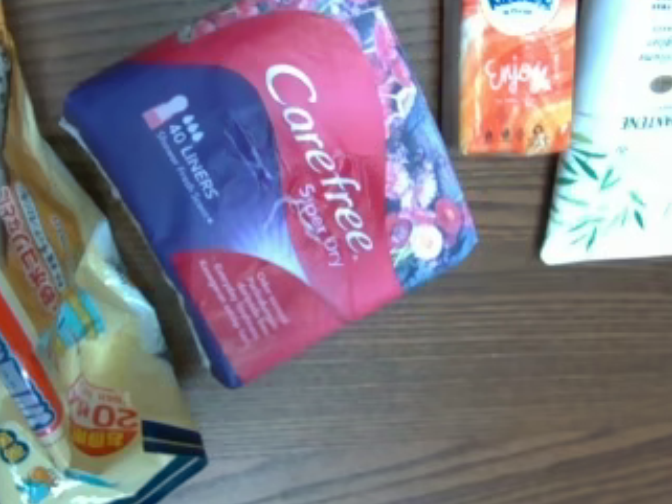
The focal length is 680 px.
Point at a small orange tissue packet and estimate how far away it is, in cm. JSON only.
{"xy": [507, 5], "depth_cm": 27.9}
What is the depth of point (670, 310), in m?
0.357
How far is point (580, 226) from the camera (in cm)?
32.2
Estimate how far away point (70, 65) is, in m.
0.286
